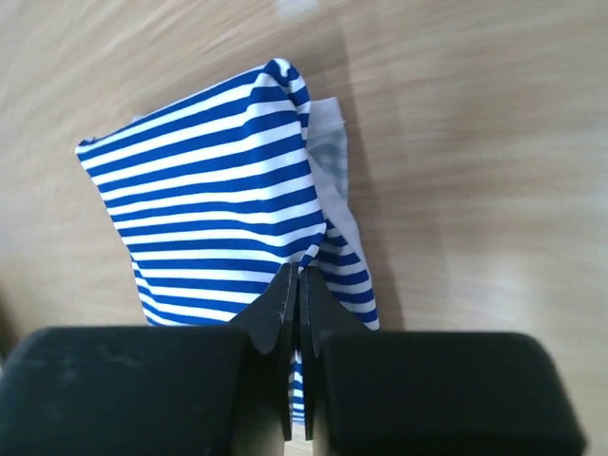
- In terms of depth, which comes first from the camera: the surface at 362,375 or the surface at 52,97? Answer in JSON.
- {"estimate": "surface at 362,375"}
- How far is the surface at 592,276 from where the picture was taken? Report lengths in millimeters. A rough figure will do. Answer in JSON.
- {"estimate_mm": 134}
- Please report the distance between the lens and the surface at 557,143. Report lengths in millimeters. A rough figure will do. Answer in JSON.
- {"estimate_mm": 126}
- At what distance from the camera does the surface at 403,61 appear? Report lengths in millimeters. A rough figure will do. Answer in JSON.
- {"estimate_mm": 143}
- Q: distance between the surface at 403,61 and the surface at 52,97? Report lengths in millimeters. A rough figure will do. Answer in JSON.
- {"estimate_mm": 270}
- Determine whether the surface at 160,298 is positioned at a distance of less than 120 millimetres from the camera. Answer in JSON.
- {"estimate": false}
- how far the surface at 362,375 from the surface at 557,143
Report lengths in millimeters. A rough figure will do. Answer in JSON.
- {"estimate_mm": 131}
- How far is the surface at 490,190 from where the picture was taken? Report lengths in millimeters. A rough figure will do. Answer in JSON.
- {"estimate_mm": 142}
